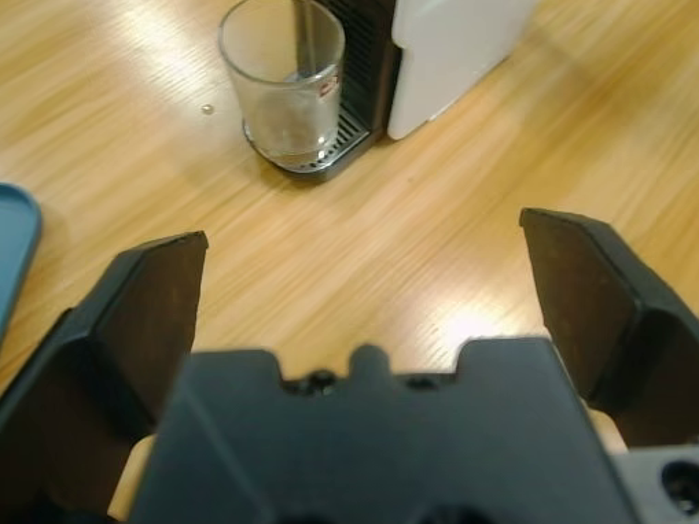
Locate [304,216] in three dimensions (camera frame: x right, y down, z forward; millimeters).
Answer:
(-35, -36, 319)

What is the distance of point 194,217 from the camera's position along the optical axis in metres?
0.311

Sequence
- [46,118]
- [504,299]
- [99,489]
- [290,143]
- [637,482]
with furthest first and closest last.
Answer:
1. [46,118]
2. [504,299]
3. [290,143]
4. [99,489]
5. [637,482]

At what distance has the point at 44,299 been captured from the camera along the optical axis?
0.281 m

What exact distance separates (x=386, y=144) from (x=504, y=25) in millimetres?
132

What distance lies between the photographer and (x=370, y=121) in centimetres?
31.3

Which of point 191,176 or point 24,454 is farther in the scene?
point 191,176

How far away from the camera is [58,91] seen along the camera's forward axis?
341mm

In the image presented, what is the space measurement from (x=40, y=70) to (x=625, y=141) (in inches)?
20.41

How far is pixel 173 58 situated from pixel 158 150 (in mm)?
97

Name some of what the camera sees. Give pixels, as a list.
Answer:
- glass [283, 77]

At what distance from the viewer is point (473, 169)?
1.135ft

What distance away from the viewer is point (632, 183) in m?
0.352

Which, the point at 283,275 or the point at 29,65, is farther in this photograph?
the point at 29,65

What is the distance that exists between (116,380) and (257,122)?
0.223m

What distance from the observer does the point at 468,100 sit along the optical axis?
0.372m

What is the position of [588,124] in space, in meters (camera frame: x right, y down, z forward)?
(0.221, -0.128, 0.373)

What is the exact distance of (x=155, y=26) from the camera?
0.373m
